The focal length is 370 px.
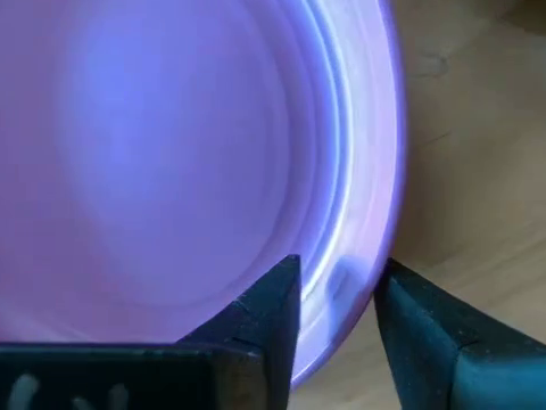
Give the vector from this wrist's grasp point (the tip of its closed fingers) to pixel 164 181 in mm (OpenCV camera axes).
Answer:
(-57, -28, 21)

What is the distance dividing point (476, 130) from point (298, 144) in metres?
0.049

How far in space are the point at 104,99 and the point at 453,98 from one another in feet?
0.363

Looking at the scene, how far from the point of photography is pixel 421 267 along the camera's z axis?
0.356 ft

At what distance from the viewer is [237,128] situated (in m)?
0.116

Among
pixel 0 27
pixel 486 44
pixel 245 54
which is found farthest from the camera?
pixel 0 27

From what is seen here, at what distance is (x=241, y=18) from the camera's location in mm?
107

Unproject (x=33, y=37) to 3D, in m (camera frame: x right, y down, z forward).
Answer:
(-0.080, -0.057, 0.132)

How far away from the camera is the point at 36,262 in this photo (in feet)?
0.500

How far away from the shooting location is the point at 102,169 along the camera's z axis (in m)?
0.136

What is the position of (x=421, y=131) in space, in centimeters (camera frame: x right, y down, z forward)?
(4.2, -2.1, 9.9)

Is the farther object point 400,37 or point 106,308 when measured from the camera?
point 106,308

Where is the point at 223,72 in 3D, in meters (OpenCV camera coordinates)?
(-0.015, -0.040, 0.113)

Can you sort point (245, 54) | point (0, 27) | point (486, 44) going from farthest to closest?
point (0, 27), point (245, 54), point (486, 44)

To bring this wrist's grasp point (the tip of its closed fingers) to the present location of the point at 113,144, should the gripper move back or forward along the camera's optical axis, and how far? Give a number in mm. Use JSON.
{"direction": "forward", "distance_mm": 24}

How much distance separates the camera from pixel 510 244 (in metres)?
0.098

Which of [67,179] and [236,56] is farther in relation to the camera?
[67,179]

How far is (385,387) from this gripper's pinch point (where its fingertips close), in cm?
4.9

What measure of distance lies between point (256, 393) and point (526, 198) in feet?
0.290

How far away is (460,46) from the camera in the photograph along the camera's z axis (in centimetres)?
9.1

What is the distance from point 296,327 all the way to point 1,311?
0.130 m

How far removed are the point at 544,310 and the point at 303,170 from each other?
0.081 metres

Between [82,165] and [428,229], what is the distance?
0.120 m

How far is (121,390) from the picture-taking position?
1.50 inches

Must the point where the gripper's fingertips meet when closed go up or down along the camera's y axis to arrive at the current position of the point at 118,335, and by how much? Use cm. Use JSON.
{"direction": "down", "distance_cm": 3.0}

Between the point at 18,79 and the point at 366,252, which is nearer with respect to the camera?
the point at 366,252

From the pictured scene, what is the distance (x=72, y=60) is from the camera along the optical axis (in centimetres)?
13.0
